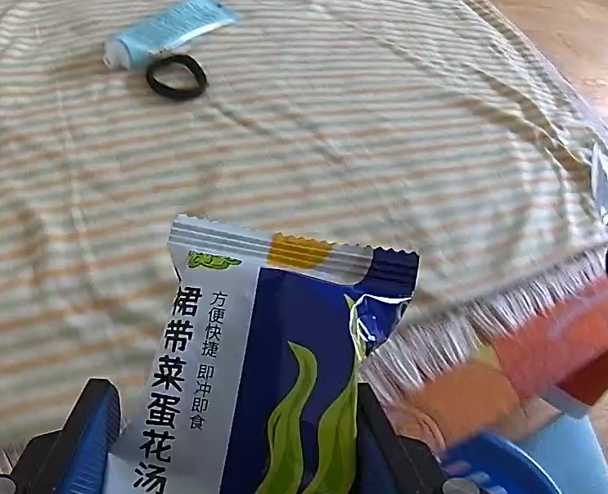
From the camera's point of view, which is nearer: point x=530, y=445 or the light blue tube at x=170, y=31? That would be the light blue tube at x=170, y=31.
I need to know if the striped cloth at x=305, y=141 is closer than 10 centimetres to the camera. no
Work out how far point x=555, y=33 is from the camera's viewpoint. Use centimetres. Depth: 125.3 centimetres.
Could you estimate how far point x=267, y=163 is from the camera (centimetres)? It's 26.5 centimetres away.
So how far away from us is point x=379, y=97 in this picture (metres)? Around 0.323 metres.
